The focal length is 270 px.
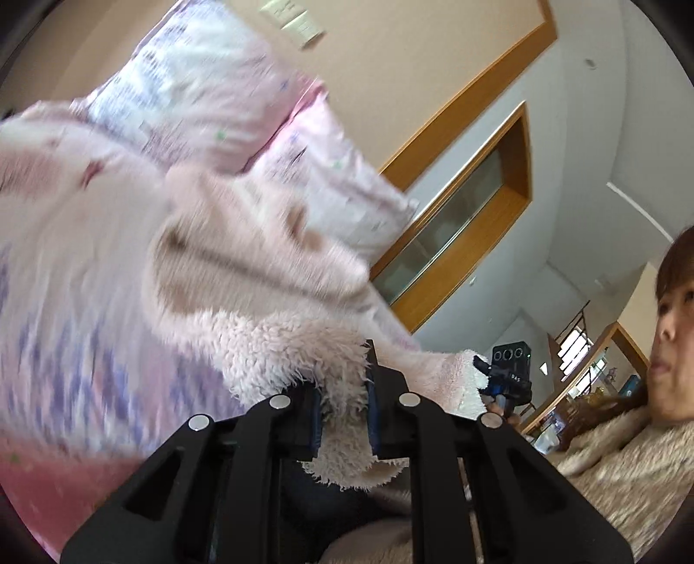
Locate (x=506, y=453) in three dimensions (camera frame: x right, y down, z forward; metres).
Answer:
(0.044, 0.047, 0.052)

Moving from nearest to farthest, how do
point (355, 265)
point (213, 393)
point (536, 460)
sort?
point (536, 460)
point (213, 393)
point (355, 265)

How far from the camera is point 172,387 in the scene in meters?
0.138

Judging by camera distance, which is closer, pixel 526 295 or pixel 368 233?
pixel 368 233

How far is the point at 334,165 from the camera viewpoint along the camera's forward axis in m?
0.611

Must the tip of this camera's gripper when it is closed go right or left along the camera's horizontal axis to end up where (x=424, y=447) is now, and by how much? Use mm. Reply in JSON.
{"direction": "right", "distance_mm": 21}

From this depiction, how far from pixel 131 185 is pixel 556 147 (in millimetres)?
2530

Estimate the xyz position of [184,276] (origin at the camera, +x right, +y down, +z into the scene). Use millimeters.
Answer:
(-156, -6, 228)

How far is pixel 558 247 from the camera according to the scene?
3049mm

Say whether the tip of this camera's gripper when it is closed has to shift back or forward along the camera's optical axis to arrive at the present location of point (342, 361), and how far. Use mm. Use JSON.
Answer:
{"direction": "back", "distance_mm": 34}

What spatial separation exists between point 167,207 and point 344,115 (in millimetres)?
584

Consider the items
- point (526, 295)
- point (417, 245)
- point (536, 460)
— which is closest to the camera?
point (536, 460)

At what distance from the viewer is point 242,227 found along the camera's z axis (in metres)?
0.333

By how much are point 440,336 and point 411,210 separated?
75.95 inches

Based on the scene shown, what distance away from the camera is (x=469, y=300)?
2330 mm

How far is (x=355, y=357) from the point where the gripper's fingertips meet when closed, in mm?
31

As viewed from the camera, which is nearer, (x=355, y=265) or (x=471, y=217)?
(x=355, y=265)

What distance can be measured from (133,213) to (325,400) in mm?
311

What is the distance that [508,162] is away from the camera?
1537mm

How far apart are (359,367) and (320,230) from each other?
0.632 metres

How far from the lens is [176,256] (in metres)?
0.233

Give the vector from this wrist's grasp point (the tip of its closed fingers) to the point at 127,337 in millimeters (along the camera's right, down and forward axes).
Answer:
(-149, 3, 5)

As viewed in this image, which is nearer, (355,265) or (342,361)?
(342,361)

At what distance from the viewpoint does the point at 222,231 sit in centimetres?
29.7

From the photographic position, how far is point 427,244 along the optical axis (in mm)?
1914

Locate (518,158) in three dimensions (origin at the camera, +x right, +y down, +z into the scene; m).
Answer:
(1.164, -0.827, 1.385)

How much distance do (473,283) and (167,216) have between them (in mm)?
2248
